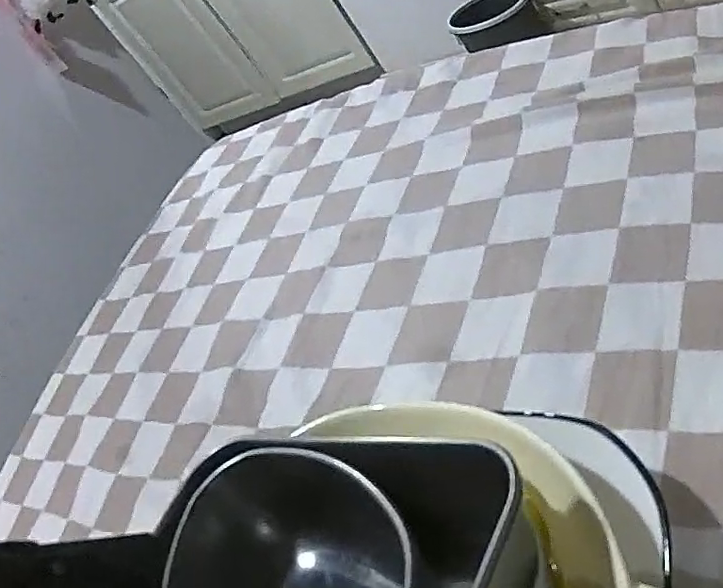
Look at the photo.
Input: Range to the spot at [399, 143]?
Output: The spot at [399, 143] sits about 559 millimetres away.
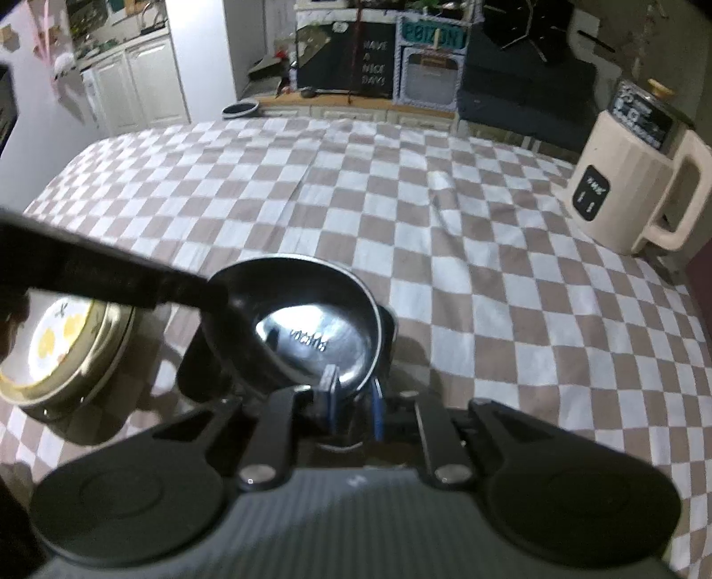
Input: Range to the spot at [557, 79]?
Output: The spot at [557, 79] sits about 1266 millimetres away.
